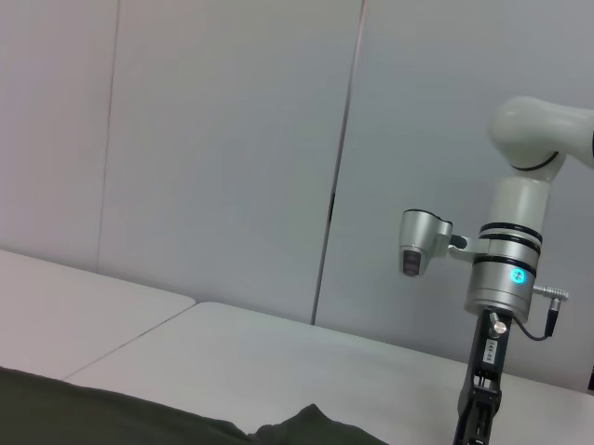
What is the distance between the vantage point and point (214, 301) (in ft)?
3.00

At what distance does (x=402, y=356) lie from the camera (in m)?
0.80

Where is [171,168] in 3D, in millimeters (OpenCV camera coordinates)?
(-199, -85, 902)

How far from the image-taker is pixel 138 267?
94.5cm

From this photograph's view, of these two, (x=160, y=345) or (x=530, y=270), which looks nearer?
(x=530, y=270)

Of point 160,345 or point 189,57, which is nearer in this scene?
point 160,345

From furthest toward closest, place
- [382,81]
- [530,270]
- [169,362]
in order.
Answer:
[382,81] → [169,362] → [530,270]

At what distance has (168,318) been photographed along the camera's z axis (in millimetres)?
804

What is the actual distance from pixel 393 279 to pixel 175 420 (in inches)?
16.11

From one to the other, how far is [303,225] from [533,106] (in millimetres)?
398

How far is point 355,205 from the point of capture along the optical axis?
83.2 centimetres

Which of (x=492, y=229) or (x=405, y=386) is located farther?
(x=405, y=386)

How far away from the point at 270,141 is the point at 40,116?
1.322 ft

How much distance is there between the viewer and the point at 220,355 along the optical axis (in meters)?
0.71

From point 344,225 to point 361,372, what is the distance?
0.22 m

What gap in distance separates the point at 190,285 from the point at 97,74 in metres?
0.37

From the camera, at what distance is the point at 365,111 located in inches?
31.81

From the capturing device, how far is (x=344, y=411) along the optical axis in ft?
2.02

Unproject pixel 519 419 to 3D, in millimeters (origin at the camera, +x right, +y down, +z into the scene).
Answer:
(254, 226, 658)

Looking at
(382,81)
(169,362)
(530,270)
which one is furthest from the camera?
(382,81)

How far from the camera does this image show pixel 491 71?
0.76 meters

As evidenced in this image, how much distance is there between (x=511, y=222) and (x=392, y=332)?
35.3 centimetres

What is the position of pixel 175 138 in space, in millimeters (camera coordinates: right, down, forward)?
(-191, -133, 892)
